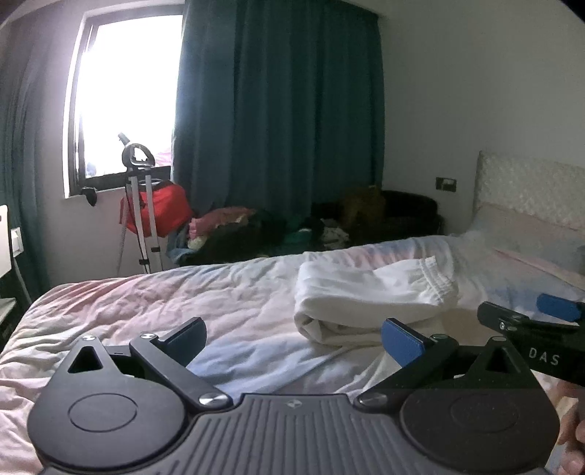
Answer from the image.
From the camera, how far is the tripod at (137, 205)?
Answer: 1.09 m
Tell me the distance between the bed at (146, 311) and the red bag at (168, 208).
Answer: 0.93 m
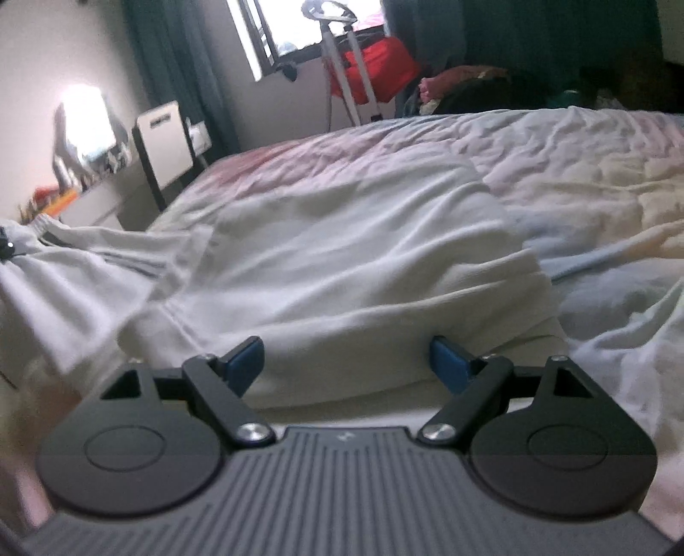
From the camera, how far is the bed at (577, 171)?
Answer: 0.28 m
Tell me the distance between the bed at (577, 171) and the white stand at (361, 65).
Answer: 1.06 m
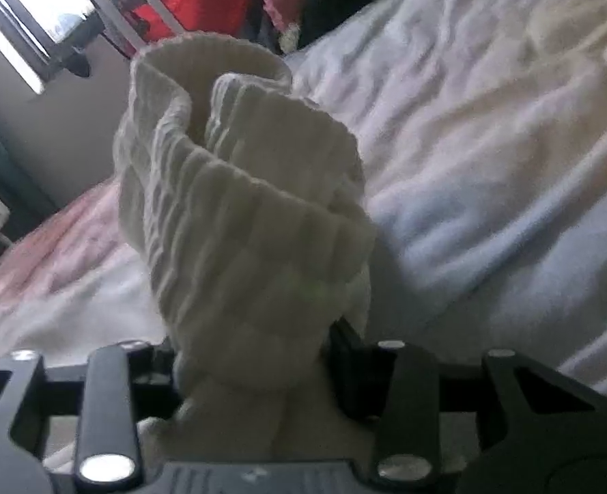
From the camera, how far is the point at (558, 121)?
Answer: 0.22 m
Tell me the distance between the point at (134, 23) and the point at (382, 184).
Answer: 1.03 m
